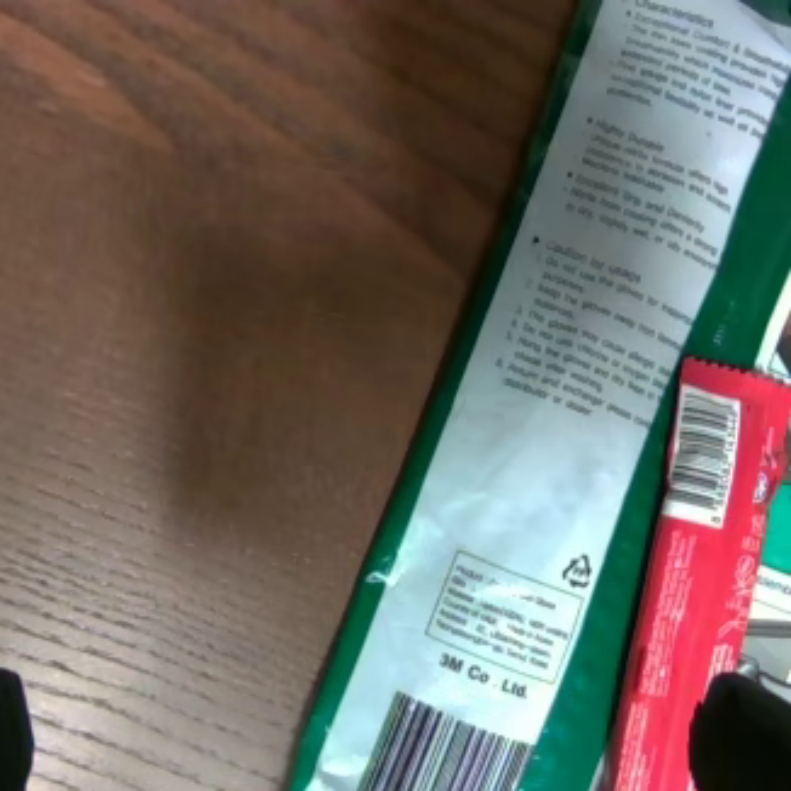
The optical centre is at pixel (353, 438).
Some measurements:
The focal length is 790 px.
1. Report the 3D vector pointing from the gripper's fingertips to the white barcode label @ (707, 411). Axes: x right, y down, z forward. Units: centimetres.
8.8, -4.0, 9.9
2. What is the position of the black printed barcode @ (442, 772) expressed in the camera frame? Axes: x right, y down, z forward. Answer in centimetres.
2.1, 8.1, 19.1
